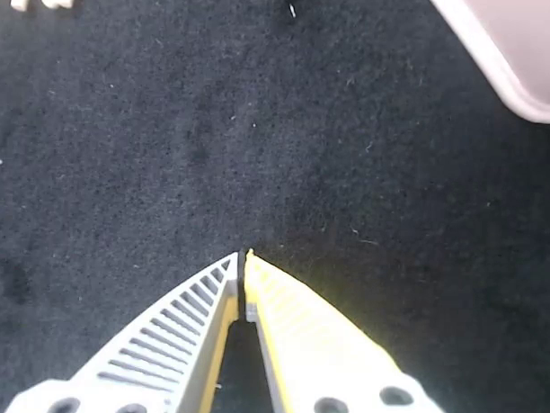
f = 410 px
front-most of the surface at <115, 229>, the surface at <119, 407> ... surface at <119, 407>
the surface at <197, 67> depth (cm) ... 14.1
d(the surface at <119, 407>, the surface at <115, 229>) (cm) ... 7.9
the surface at <546, 293> camera distance (cm) ... 14.0
the surface at <396, 68> depth (from camera) (cm) ... 14.3
camera-to-surface at <505, 43> distance (cm) ... 14.2
sensor-to-surface at <291, 188> distance (cm) ... 13.9
